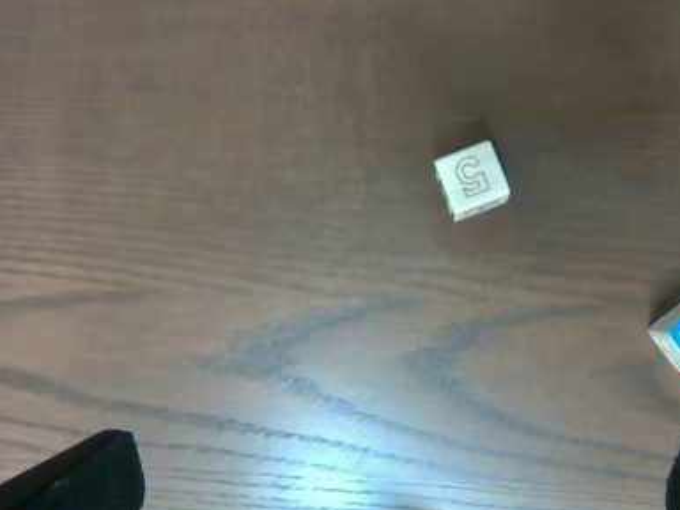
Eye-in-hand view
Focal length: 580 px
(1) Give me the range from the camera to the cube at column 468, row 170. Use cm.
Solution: The depth is 28.7 centimeters.
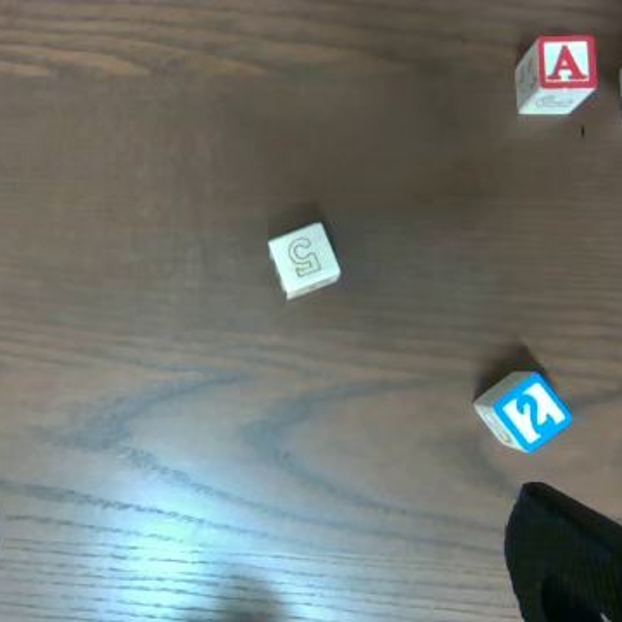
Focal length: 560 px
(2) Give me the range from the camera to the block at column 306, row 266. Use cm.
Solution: The depth is 29.2 centimeters.
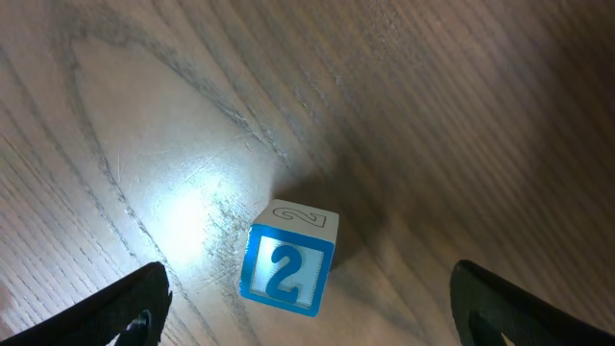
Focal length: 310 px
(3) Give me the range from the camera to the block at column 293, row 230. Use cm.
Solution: The depth is 10.4 centimeters.
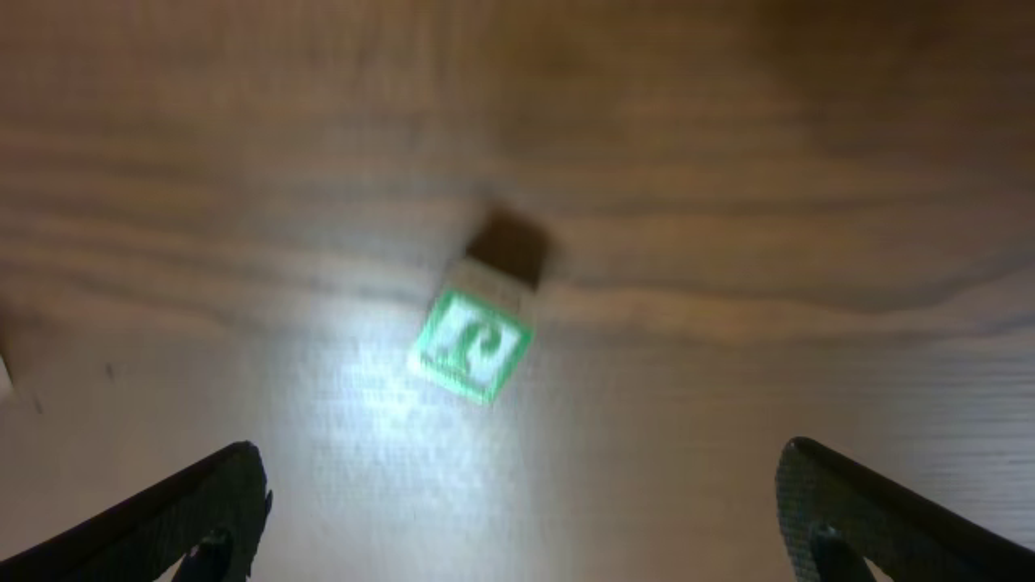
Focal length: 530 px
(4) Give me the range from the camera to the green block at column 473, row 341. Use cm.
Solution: The depth is 15.5 centimeters.
